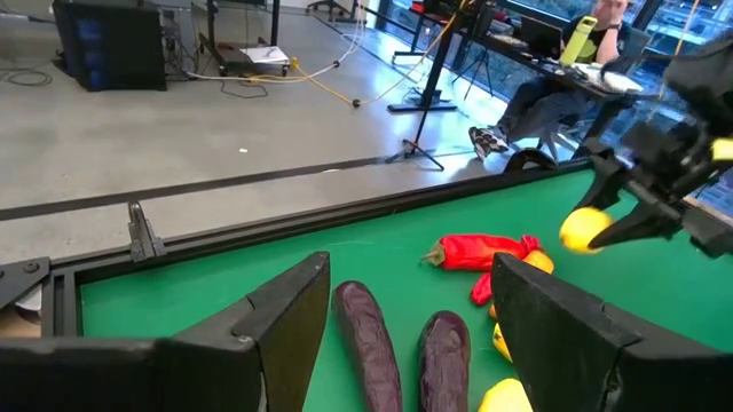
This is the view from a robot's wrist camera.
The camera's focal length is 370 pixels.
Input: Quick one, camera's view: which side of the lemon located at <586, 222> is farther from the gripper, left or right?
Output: right
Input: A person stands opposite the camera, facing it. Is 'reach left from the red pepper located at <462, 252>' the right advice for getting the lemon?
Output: yes
